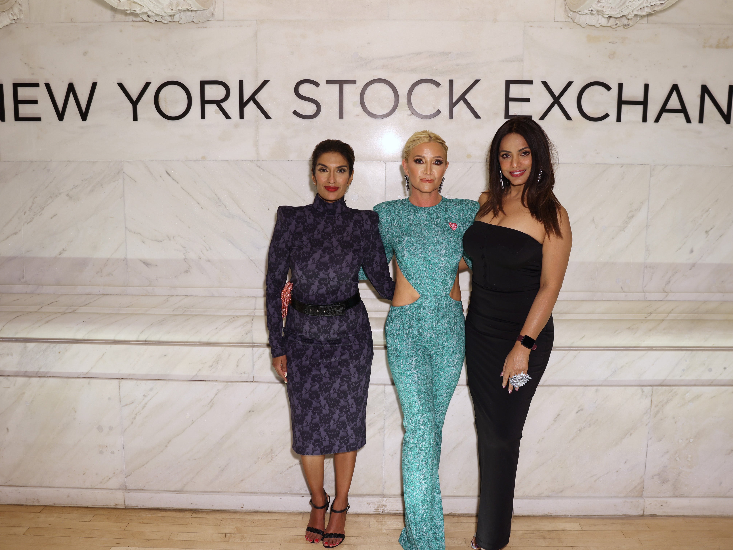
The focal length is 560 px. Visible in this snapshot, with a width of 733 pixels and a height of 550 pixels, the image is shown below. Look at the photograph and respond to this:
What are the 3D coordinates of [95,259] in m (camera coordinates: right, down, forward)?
(-1.67, -0.10, 3.55)

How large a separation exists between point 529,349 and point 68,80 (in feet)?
10.1

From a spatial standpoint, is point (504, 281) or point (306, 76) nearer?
point (504, 281)

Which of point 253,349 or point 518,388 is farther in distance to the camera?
point 253,349

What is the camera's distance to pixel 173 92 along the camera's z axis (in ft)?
11.1

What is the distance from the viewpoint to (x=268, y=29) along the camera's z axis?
3290 mm

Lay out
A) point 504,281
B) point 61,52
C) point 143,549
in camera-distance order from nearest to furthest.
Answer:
1. point 504,281
2. point 143,549
3. point 61,52

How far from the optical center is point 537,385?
2611mm

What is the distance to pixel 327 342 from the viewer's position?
2.73 meters

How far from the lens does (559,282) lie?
237cm

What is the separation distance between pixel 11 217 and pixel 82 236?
0.45 meters

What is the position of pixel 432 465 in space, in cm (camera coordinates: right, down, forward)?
(31, 90, 264)

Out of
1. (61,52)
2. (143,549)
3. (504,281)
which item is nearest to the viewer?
(504,281)

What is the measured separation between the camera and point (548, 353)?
252cm

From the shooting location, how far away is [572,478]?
3.15 metres

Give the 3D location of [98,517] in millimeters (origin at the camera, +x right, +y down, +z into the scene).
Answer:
(-1502, 1362, 3219)

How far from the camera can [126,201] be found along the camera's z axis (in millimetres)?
3484

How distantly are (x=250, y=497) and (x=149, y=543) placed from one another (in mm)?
557

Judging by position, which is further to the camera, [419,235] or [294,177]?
[294,177]

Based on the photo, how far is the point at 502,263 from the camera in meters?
2.43

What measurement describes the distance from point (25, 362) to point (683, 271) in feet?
12.9

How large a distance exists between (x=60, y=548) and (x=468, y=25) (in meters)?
3.57

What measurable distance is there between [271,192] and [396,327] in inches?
50.4
